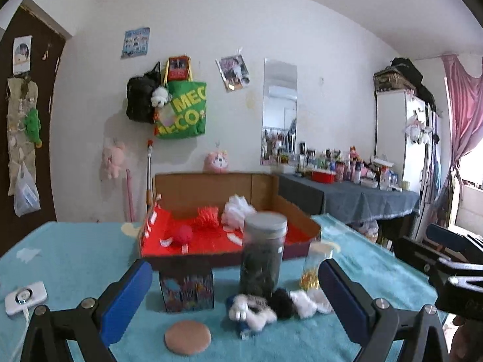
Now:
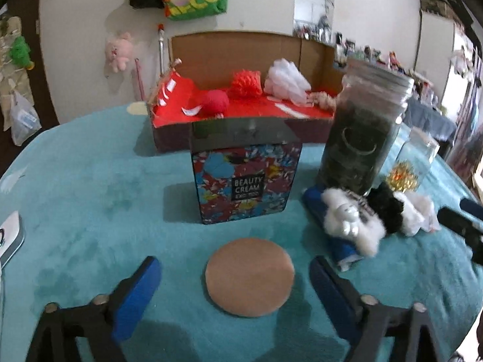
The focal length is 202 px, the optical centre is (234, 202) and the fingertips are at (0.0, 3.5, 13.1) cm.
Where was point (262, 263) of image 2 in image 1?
[194, 332]
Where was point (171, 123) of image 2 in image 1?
[151, 254]
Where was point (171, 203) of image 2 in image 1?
[150, 300]
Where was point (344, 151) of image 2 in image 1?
[246, 274]
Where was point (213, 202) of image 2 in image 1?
[171, 302]
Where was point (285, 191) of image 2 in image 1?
[210, 297]
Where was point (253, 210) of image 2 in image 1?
[194, 307]
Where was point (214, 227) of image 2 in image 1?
[173, 315]
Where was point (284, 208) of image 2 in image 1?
[213, 307]
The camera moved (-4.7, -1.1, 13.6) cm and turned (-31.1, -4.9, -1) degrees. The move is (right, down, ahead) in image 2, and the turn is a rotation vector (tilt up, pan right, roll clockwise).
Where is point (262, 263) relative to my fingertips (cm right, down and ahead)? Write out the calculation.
In image 1: (194, 332)
Lens distortion: too large to triangulate
Depth: about 12.1 cm
Right of the camera = (x - centre x) * depth / focal length = (262 - 234) * 12.1 / 202 = 1.7 cm
Down from the camera = (y - centre y) * depth / focal length = (263 - 202) * 12.1 / 202 = 3.7 cm
From the fingertips = (right, down, depth) - fingertips = (1.7, 3.7, 12.1) - (0.0, 3.5, 13.1) = (1.7, 0.2, -1.0) cm
Between the fingers? yes
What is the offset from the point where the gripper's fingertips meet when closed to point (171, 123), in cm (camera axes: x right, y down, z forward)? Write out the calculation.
In image 1: (151, 254)
Lens distortion: too large to triangulate
Depth: about 18.6 cm
Right of the camera: about -6.4 cm
Down from the camera: about -8.0 cm
From the fingertips = (right, down, depth) - fingertips = (-6.4, -8.0, 18.6) - (0.0, 3.5, 13.1) = (-6.4, -11.5, 5.5) cm
Between the fingers? no
